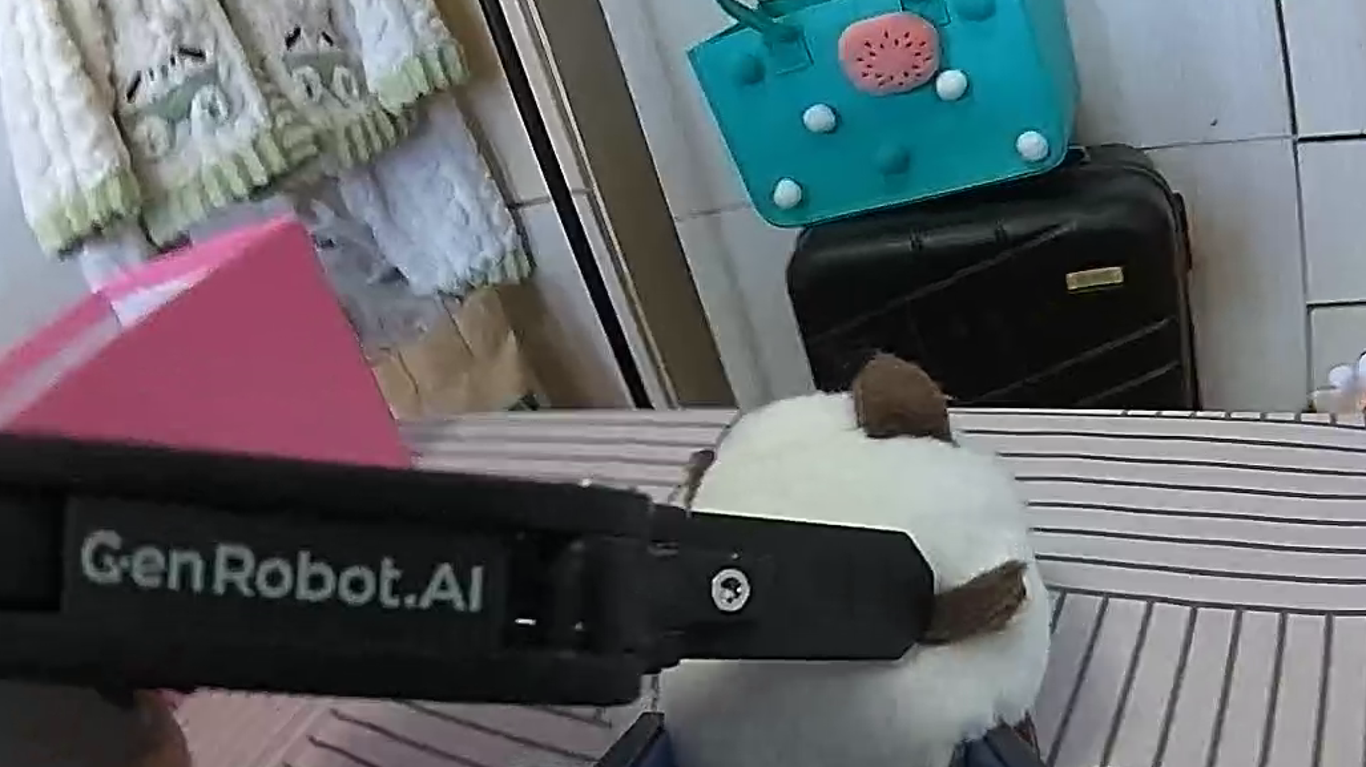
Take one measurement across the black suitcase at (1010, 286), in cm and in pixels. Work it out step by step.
Physical span ≈ 33.8 cm
Edges: (792, 302), (1187, 274)
Span in the image = sqrt((1187 - 792)^2 + (302 - 274)^2) = 396 px
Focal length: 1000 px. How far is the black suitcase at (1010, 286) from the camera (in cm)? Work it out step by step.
Distance from the camera = focal length * physical span / span in the image = 1000 * 33.8 / 396 = 85.4 cm
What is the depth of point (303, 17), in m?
0.927
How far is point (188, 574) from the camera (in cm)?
6.4
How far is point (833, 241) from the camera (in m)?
0.833
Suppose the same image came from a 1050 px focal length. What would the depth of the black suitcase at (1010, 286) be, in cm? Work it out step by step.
Distance from the camera = focal length * physical span / span in the image = 1050 * 33.8 / 396 = 89.6 cm
